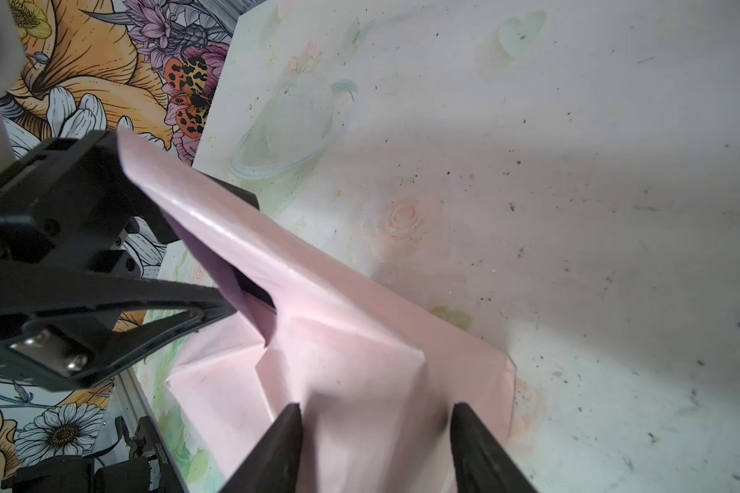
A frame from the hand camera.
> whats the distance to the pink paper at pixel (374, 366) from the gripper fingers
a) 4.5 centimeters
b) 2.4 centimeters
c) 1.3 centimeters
b
